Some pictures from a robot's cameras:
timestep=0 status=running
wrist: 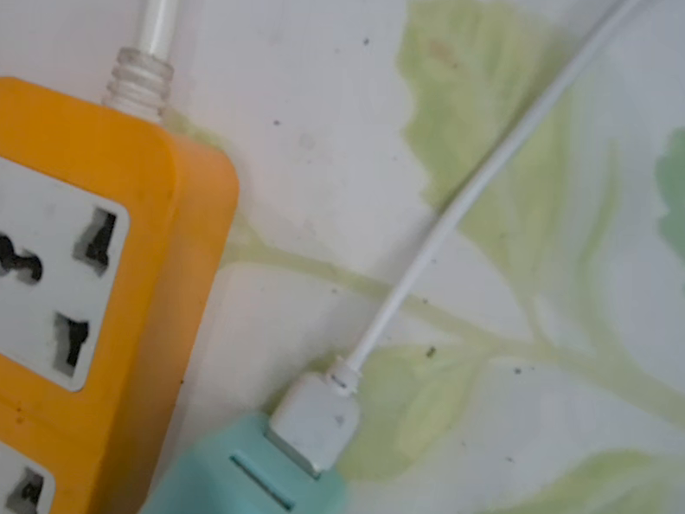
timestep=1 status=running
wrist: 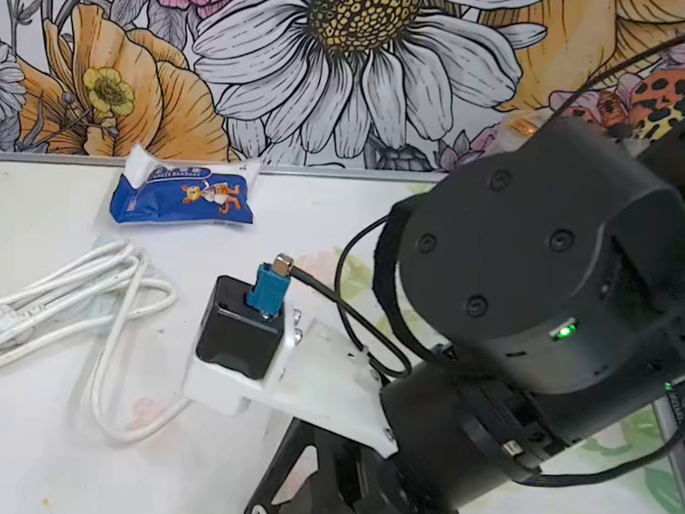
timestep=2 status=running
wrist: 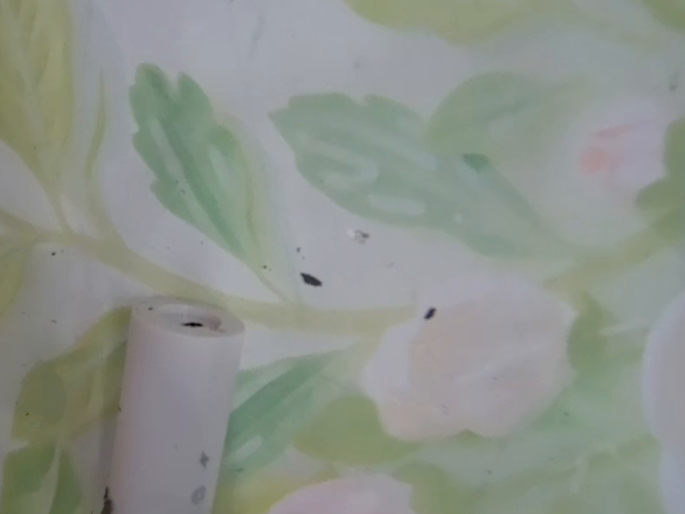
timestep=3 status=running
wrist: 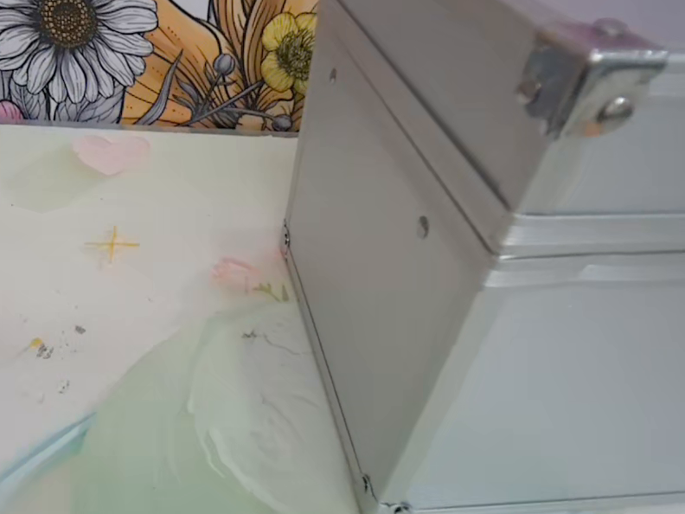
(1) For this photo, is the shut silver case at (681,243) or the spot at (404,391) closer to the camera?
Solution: I'd say the shut silver case at (681,243).
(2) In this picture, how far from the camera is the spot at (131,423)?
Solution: Around 222 mm.
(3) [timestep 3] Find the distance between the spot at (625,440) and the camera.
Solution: Estimated at 205 mm.
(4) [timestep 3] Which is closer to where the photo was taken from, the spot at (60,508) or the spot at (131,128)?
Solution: The spot at (60,508) sits closer.
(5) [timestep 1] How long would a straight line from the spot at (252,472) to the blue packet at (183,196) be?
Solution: Best guess: 265 mm.
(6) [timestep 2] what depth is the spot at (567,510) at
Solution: Depth: 147 mm.
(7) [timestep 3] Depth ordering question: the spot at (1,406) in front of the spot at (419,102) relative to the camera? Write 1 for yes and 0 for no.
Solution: 0
